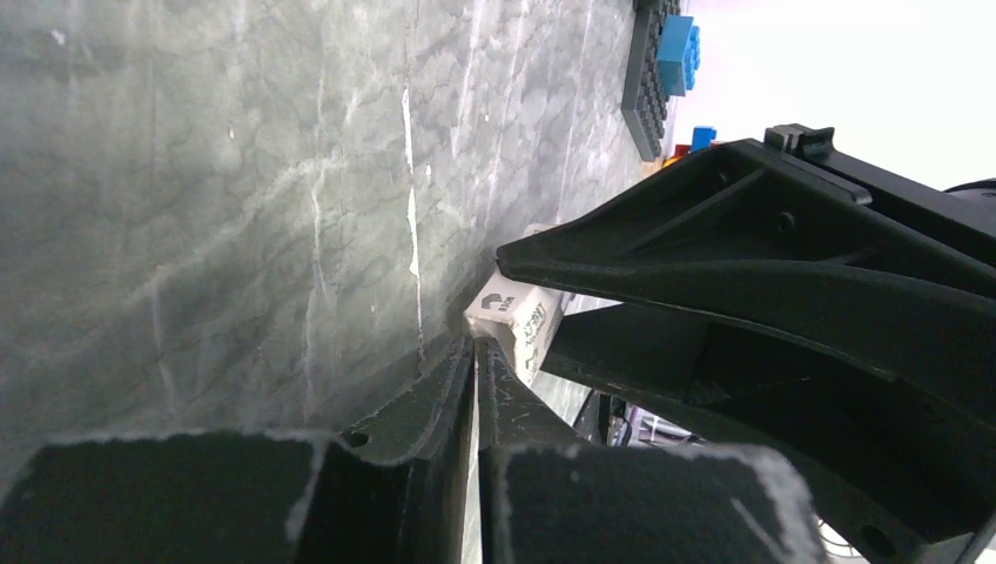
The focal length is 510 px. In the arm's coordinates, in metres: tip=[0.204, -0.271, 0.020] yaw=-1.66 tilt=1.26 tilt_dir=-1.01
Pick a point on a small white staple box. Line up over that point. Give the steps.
Small white staple box: pixel (513, 314)
Going straight down, the gripper lands at: (476, 344)
Offset right in the picture ≈ -0.002 m
Offset up in the picture ≈ 0.012 m
Picture right, in the arm's axes = (cos(yaw), sin(yaw)) = (cos(-1.66), sin(-1.66)) = (-0.089, -0.996)
Picture up, in the arm's axes = (-sin(yaw), cos(yaw)) = (0.996, -0.089)
Move = offset right * picture right + offset up * picture up = -0.002 * (-0.089, -0.996) + 0.012 * (0.996, -0.089) = (0.012, 0.001) m
New position = tip + move = (0.204, -0.271) + (0.012, 0.001) = (0.216, -0.270) m
Length of the move = sqrt(0.012^2 + 0.001^2) = 0.012 m
Already lined up (within 0.02 m)? 0.012 < 0.02, so yes
